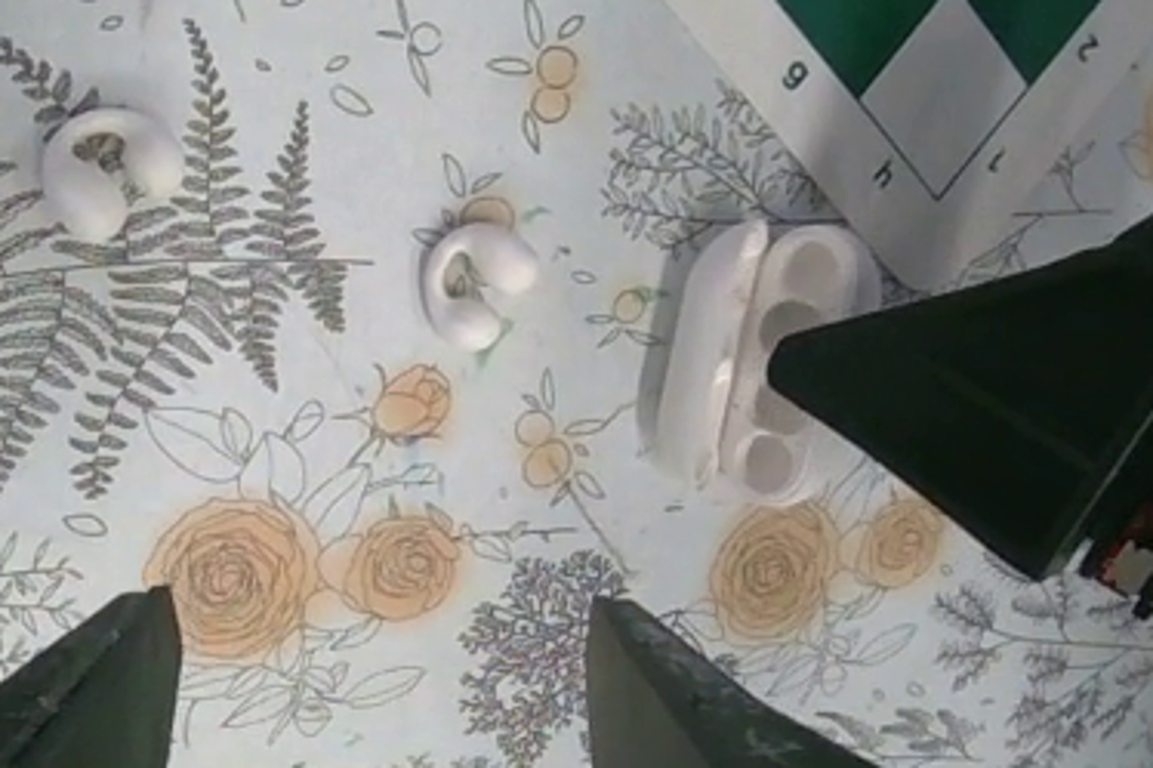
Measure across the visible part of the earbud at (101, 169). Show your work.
Actual size ≈ 2.7 cm
Edge pixels: (51, 212), (155, 125)
Apparent size = √((155 − 51)² + (212 − 125)²) = 136 px
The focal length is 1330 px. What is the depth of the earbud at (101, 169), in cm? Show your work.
Depth = focal length × actual size / apparent size = 1330 × 2.7 / 136 = 26.4 cm
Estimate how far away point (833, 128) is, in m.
0.32
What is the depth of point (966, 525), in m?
0.27
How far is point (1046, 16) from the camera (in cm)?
33.1
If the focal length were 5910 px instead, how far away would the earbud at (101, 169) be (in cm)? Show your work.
Depth = focal length × actual size / apparent size = 5910 × 2.7 / 136 = 117.3 cm
